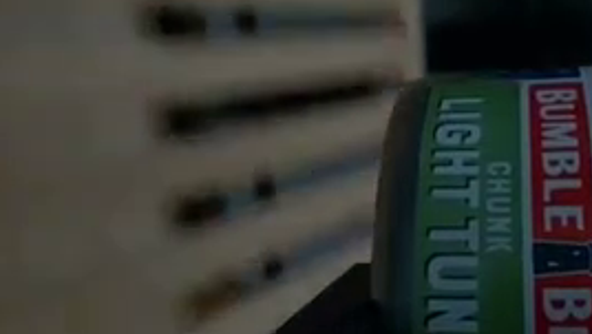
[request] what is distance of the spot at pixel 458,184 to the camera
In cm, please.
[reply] About 8.7 cm.
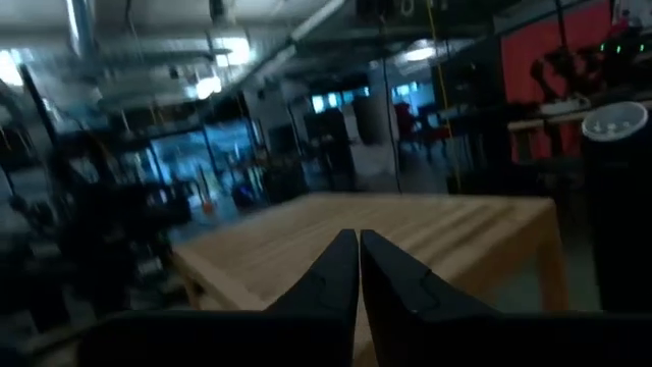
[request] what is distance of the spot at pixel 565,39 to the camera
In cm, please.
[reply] About 262.4 cm.
